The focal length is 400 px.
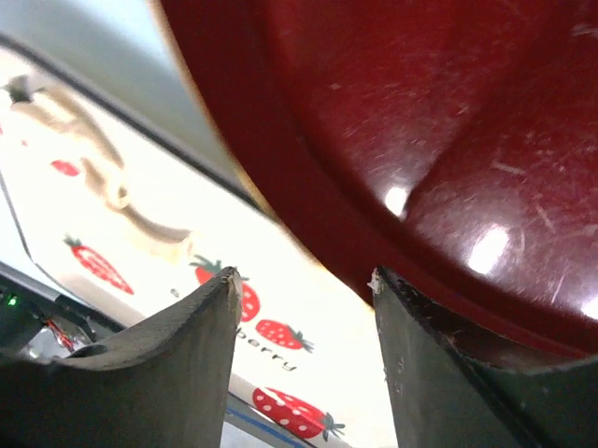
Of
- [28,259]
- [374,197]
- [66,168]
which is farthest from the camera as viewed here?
[28,259]

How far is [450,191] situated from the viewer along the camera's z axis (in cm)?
13.1

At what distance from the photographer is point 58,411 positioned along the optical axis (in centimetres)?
4.8

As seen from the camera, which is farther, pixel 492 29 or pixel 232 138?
pixel 232 138

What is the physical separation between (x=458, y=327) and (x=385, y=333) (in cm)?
4.3

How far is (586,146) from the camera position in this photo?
0.336 feet

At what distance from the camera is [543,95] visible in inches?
3.90

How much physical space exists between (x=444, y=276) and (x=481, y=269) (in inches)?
0.58

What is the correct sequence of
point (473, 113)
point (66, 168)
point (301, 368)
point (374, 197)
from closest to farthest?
point (473, 113), point (374, 197), point (66, 168), point (301, 368)

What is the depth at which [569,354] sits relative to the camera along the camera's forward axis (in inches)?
5.99

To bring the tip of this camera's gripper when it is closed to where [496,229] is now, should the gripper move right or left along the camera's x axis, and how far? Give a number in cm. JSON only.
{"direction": "right", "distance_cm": 6.3}

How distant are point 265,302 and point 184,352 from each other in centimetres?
16.2

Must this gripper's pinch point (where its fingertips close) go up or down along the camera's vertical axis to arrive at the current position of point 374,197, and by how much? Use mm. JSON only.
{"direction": "up", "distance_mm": 28}

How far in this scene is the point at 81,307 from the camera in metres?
0.47

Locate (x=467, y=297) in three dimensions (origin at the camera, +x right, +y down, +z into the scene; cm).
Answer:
(6.7, 2.9, 15.7)

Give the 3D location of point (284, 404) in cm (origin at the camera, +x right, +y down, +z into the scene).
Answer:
(-1.3, 16.3, 36.1)

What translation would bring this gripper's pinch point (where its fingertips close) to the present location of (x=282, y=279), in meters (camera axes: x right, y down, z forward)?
(-0.012, 0.012, 0.067)

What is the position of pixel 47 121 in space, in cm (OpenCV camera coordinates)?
(-12.1, -4.9, 19.5)

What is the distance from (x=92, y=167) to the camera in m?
0.21

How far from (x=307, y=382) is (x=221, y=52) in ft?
0.84

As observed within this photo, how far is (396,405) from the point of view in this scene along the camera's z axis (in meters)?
0.11

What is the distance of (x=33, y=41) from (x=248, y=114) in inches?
4.70

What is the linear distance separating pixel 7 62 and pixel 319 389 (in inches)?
10.79

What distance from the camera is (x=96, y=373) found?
4.9cm

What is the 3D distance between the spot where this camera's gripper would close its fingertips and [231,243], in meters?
0.07

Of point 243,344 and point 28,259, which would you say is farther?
point 28,259
